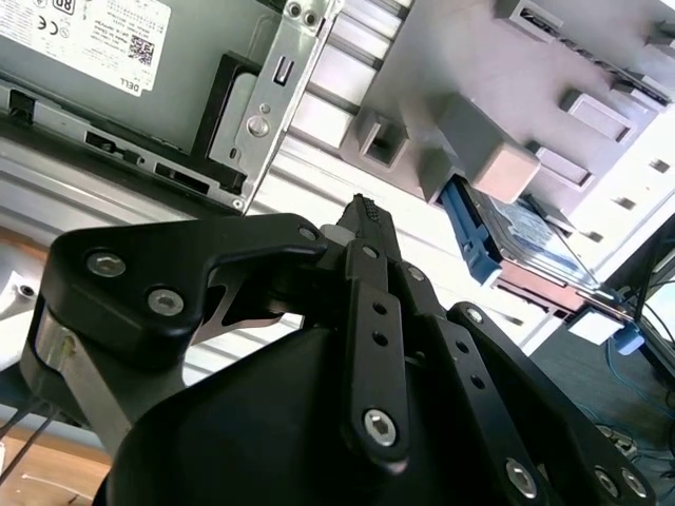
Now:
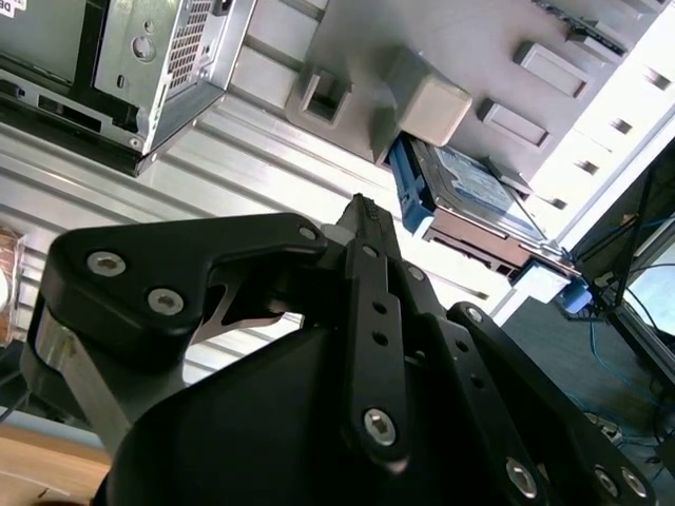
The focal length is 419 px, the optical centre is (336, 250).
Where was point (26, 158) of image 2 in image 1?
[92, 190]
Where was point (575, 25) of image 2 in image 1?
[622, 77]
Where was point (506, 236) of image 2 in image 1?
[565, 284]
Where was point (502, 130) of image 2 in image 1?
[546, 170]
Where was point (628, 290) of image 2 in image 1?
[646, 305]
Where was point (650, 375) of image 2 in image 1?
[666, 389]
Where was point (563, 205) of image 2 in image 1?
[600, 238]
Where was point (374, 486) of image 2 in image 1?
on the gripper
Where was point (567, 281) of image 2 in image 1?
[621, 326]
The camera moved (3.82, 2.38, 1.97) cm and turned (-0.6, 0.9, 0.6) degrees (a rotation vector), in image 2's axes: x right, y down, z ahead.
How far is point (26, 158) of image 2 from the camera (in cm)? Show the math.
Match in image 1: (92, 190)
Lens distortion: small
Corrected for the turn = (92, 190) rotated by (0.6, -0.9, -0.6) degrees = (82, 188)
Parallax in x = 82 - 26 = 56 px
Pixels from centre = 82 - 336 = -254 px
Depth = (focal length * move right - pixels from centre * move ahead) / parallax = (419 * 3.82 - (-254) * 1.97) / 56 = (1600.58 - (-500.38)) / 56 = 2100.96 / 56 = 37.5 cm
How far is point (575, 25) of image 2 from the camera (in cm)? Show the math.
Match in image 1: (622, 77)
Lens distortion: small
Corrected for the turn = (622, 77) rotated by (0.6, -0.9, -0.6) degrees = (612, 71)
Parallax in y = 71 - 25 = 46 px
Pixels from centre = 71 - 250 = -179 px
Depth = (focal length * move down - pixels from centre * move ahead) / parallax = (419 * 2.38 - (-179) * 1.97) / 46 = (997.22 - (-352.63)) / 46 = 1349.85 / 46 = 29.3 cm
